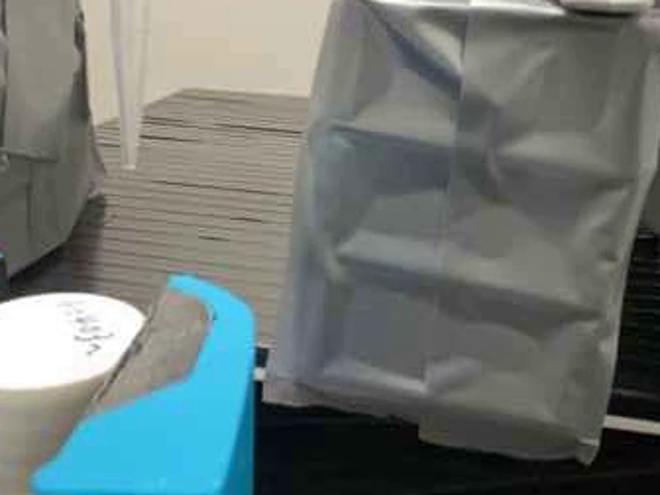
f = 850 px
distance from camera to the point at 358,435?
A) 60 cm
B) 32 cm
B)
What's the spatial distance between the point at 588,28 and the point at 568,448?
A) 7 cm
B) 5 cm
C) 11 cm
C)
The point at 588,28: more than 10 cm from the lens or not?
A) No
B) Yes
B)
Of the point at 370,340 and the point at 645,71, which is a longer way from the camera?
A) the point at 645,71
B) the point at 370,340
B)
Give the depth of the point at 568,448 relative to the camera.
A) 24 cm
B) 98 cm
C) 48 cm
A)
